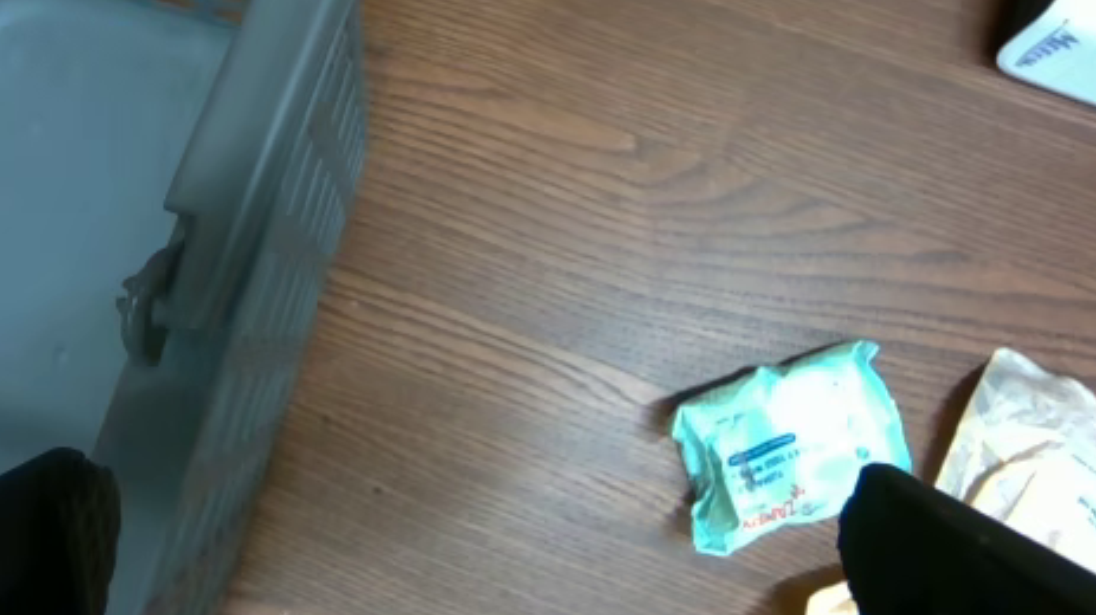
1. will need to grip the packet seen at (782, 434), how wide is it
7.4 centimeters
